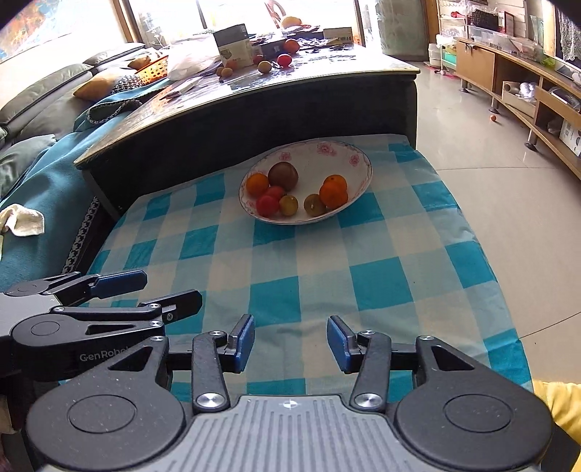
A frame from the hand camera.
Pixel (x=382, y=195) has a depth from the camera of 34 cm.
Between pixel (x=158, y=442) and pixel (x=77, y=207), the object deeper in the scene is pixel (x=77, y=207).
The difference in camera distance, pixel (x=312, y=36) minus pixel (x=213, y=194), is 27 cm.
Of pixel (x=422, y=42) and pixel (x=450, y=136), the one nearer the lens is pixel (x=450, y=136).
